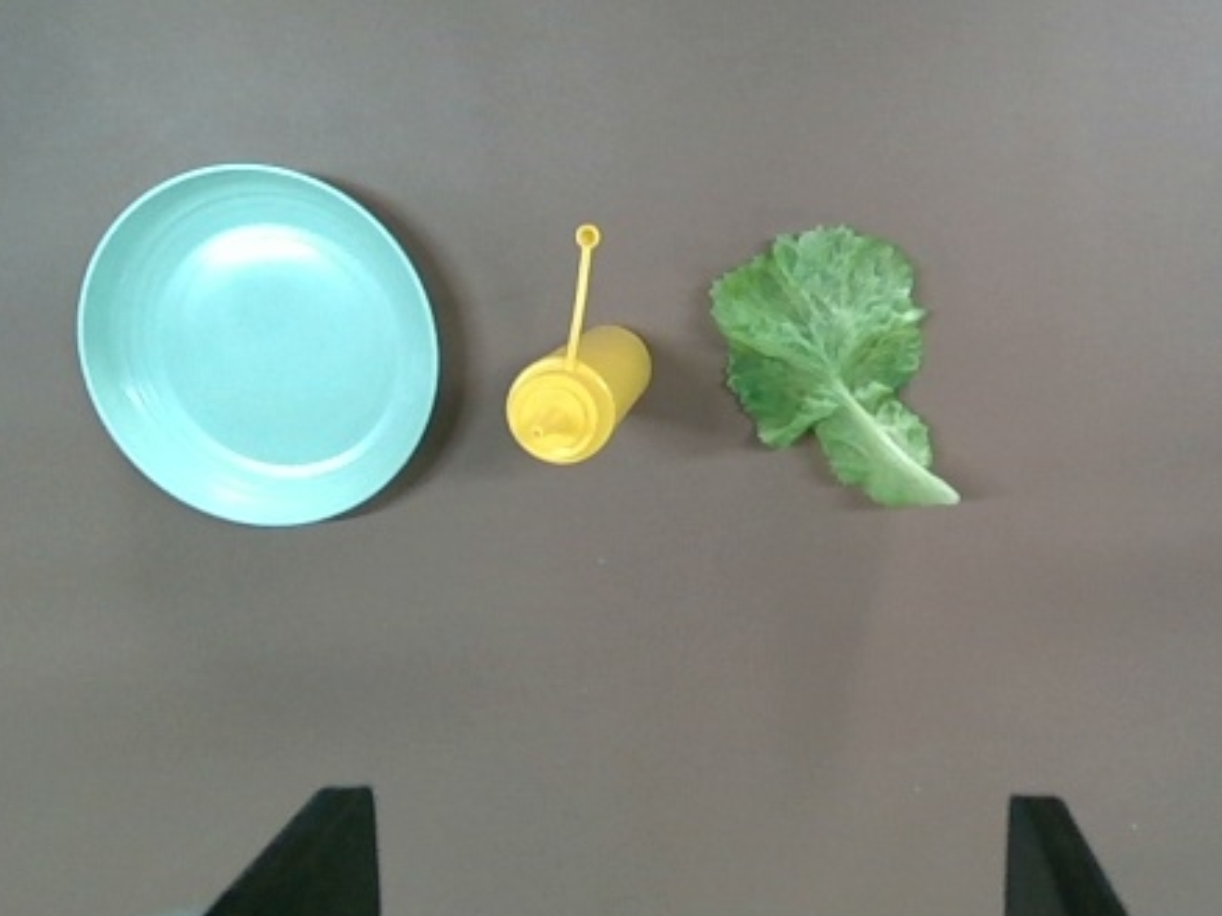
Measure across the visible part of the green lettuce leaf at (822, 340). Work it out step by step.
Actual size ≈ 14.3 cm
Endpoints: (803, 232), (849, 486)
Apparent size = √((849 − 803)² + (486 − 232)²) = 258 px
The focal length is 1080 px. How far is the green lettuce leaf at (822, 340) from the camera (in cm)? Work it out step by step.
Distance from the camera = focal length × actual size / apparent size = 1080 × 14.3 / 258 = 59.9 cm
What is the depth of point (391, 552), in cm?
63.5
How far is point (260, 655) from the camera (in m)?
0.649
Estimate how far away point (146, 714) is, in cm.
65.7
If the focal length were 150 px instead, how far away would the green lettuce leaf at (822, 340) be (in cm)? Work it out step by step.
Distance from the camera = focal length × actual size / apparent size = 150 × 14.3 / 258 = 8.3 cm
